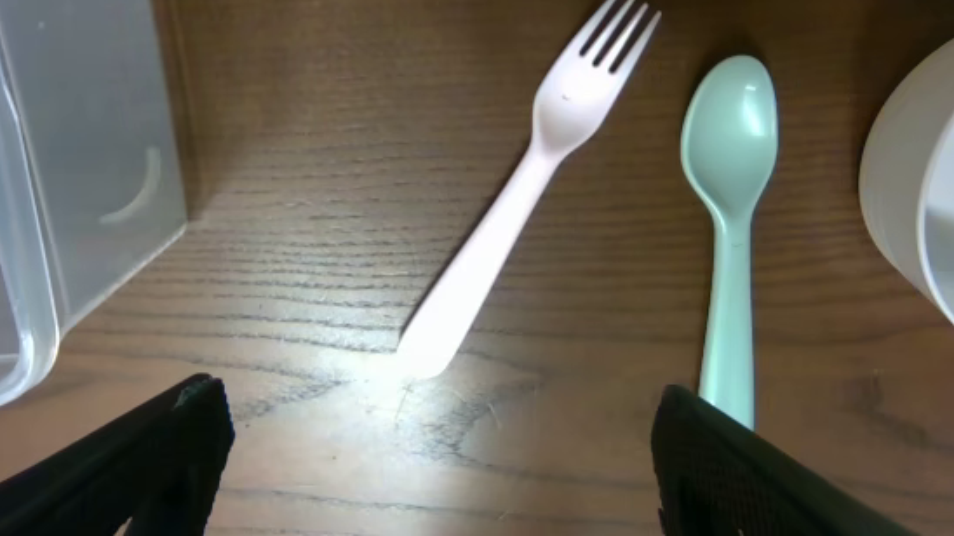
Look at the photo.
- Along the gripper's pointing direction, would the mint-green plastic spoon lie beyond a 6.2 cm advance? Write 1 for yes and 0 for no.
= 1
- Quick one: in the hand's frame, is the mint-green plastic spoon up or down from the tool line, and how far? Use cm. Roughly is fine.
= up 2
- Is my hand nearer to the fork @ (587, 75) or to the white bowl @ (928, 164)?
= fork
- Q: lateral offset of the mint-green plastic spoon from the end effector's fingertips. Use cm. Roughly is fine.
= right 10
